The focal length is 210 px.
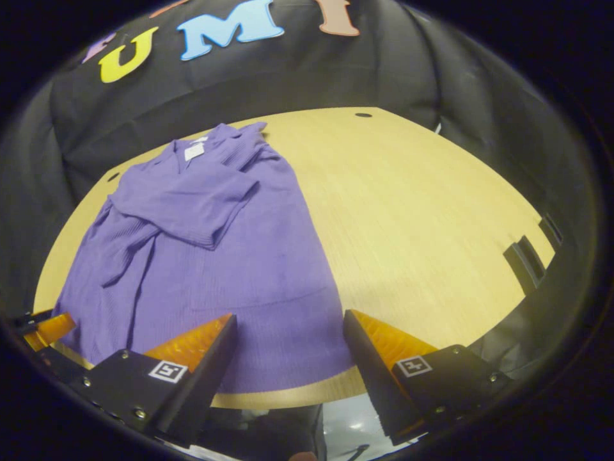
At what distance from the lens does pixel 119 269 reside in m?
0.17

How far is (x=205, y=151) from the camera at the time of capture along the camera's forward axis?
0.40 m

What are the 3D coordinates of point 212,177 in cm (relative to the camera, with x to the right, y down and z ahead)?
(-12.6, -8.2, 24.8)

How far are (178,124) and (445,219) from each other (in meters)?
0.82

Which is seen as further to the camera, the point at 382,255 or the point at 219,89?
the point at 219,89

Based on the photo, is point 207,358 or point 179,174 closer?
point 207,358

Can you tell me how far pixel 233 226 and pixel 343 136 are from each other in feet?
1.06

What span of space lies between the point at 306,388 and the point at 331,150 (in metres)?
0.38

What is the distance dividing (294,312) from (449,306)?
13.9 cm

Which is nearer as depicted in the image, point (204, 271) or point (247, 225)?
point (204, 271)

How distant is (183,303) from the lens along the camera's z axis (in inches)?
6.00

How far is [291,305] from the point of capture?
15.4cm

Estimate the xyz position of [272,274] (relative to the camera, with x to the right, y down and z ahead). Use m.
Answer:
(-0.030, 0.044, 0.175)

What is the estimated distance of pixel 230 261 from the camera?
187 millimetres

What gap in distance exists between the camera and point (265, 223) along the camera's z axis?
21.9 centimetres

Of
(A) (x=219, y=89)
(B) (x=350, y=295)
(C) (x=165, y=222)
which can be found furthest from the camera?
(A) (x=219, y=89)

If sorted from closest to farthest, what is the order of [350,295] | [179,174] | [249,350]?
[249,350] → [350,295] → [179,174]

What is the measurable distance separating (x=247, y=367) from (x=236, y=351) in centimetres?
1.6

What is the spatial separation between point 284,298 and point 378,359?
0.319 ft

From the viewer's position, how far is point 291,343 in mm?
131

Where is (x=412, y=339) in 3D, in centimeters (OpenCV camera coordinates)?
(6.3, 7.0, 9.2)

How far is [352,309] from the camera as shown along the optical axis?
0.457 ft

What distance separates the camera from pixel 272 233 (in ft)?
0.69
